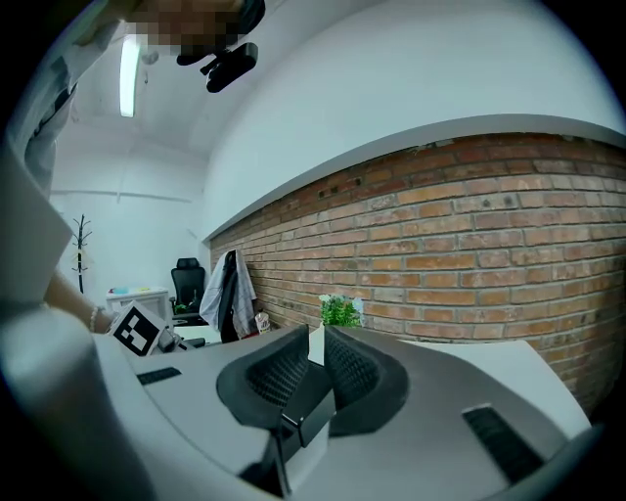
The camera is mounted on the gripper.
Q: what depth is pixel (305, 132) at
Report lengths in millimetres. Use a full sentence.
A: Pixel (305, 132) is at a depth of 607 mm.
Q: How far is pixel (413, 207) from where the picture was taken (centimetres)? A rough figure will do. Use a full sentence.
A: The camera is separated from pixel (413, 207) by 47 cm.
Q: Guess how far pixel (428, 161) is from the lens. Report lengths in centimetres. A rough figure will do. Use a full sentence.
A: The z-distance from the camera to pixel (428, 161) is 42 cm.
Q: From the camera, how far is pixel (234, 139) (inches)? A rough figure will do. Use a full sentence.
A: Along the camera's viewing axis, pixel (234, 139) is 53 in out.
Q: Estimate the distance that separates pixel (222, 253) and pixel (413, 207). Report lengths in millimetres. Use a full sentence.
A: Measured point to point, pixel (222, 253) and pixel (413, 207) are 2048 mm apart.
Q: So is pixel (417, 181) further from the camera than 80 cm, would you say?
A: no
